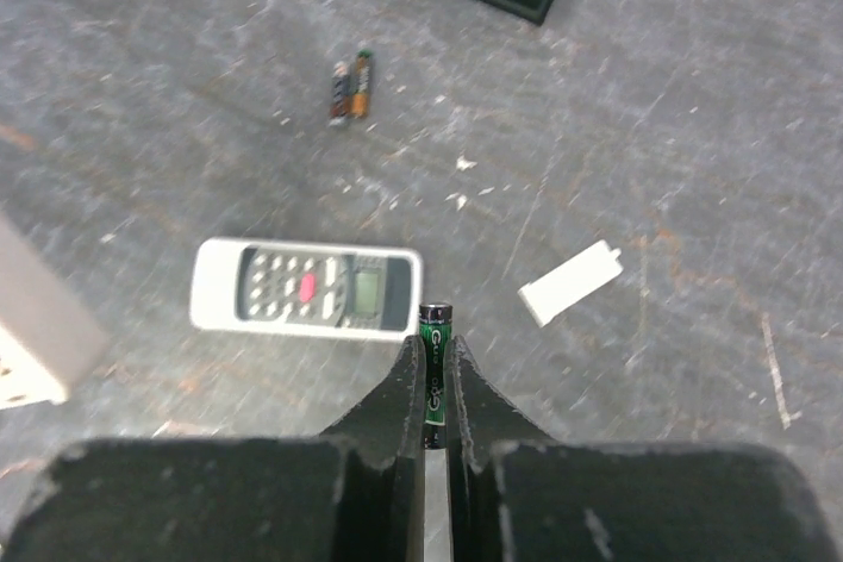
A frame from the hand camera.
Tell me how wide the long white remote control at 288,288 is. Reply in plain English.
I'd say 53 mm.
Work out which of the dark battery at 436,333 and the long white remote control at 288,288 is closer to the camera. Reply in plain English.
That would be the dark battery.
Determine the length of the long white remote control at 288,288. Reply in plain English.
close to 133 mm
